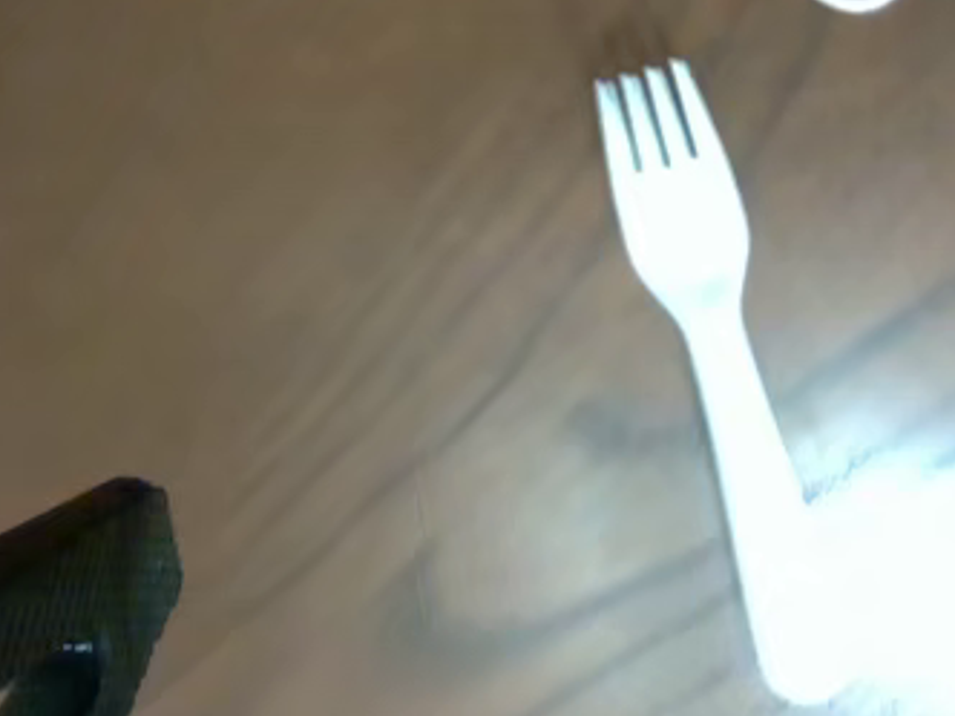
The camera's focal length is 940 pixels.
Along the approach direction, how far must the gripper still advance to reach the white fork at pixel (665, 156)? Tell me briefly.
Approx. 11.4 centimeters.

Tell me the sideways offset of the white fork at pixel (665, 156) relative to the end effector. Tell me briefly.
1.5 centimeters right, approximately.

